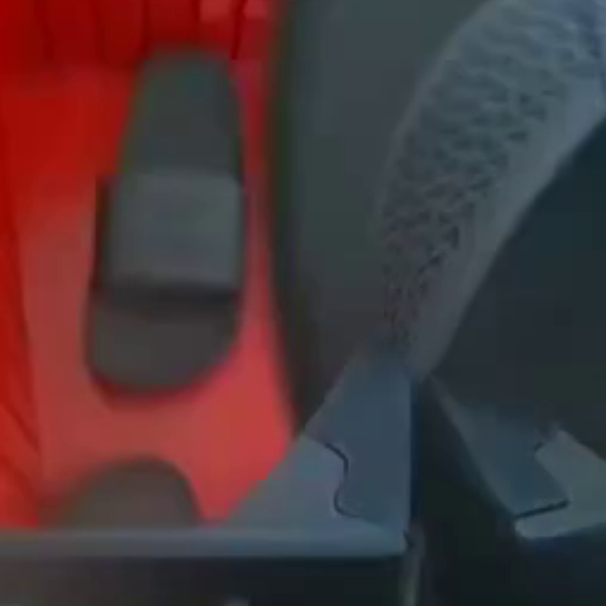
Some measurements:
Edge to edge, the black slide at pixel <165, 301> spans 8.5 centimeters.
